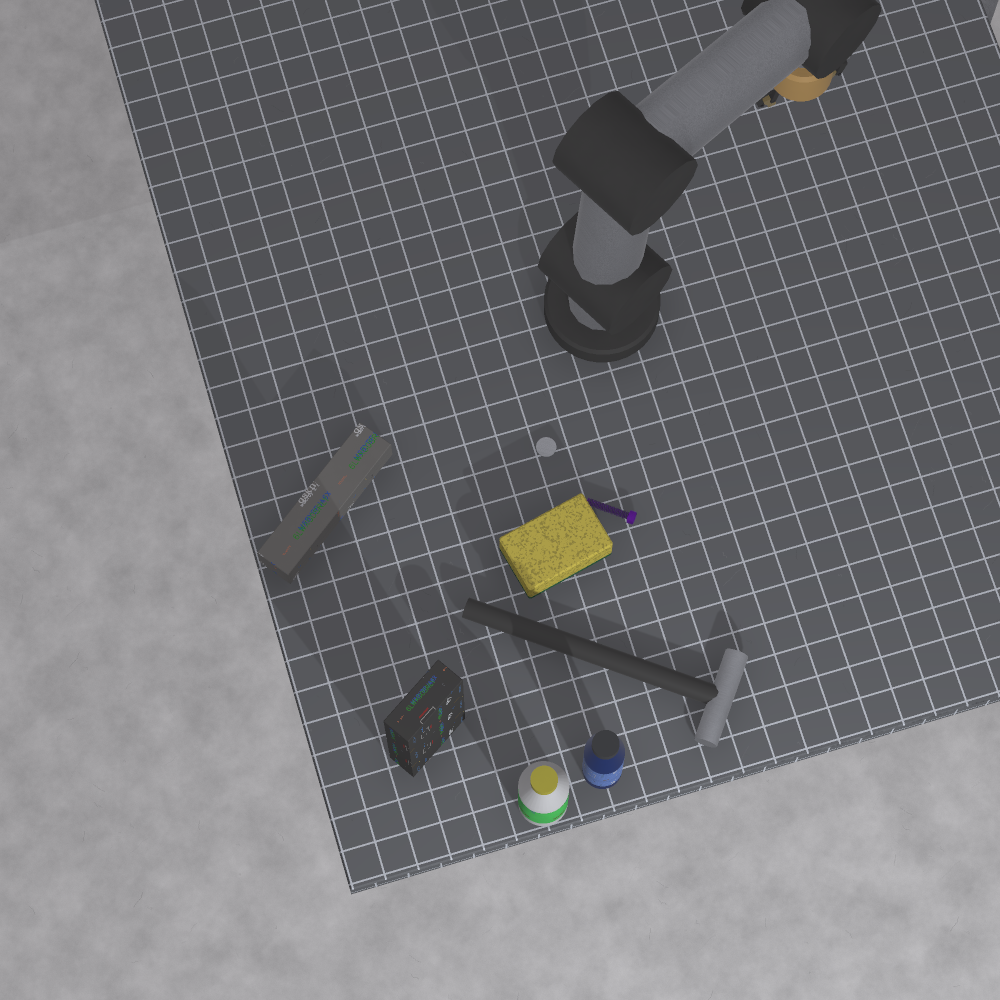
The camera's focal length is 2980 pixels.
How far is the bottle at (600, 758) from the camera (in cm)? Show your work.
True size ~ 4.4 cm
Edges: (583, 756), (623, 761)
Apparent size = sqrt((623 - 583)**2 + (761 - 756)**2) = 40 px
Distance = focal length * true size / apparent size = 2980 * 4.4 / 40 = 327.8 cm
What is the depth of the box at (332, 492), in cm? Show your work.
True size ~ 19.9 cm
Edges: (272, 570), (378, 435)
Apparent size = sqrt((378 - 272)**2 + (570 - 435)**2) = 172 px
Distance = focal length * true size / apparent size = 2980 * 19.9 / 172 = 344.8 cm
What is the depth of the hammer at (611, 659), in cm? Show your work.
True size ~ 31.8 cm
Edges: (465, 608), (731, 701)
Apparent size = sqrt((731 - 465)**2 + (701 - 608)**2) = 282 px
Distance = focal length * true size / apparent size = 2980 * 31.8 / 282 = 336.0 cm
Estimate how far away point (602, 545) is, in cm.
338.4
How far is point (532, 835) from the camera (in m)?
3.33
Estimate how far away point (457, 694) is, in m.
3.22
